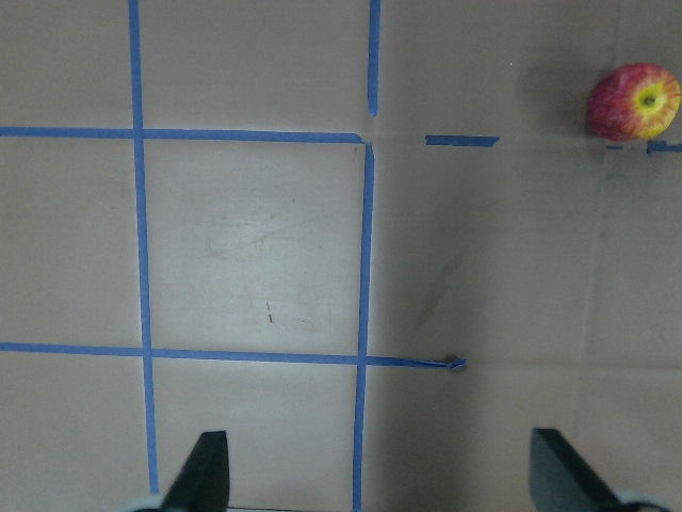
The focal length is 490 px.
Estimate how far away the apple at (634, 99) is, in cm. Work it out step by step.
Real span ≈ 6.5 cm
Opposite edges: (634, 64), (634, 139)
Span in pixels = 139 - 64 = 75 px
Depth = focal length × real span / span in pixels = 490 × 6.5 / 75 = 42.5 cm
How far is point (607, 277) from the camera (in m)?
0.518
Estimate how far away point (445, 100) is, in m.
0.492
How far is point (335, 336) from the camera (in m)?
0.540
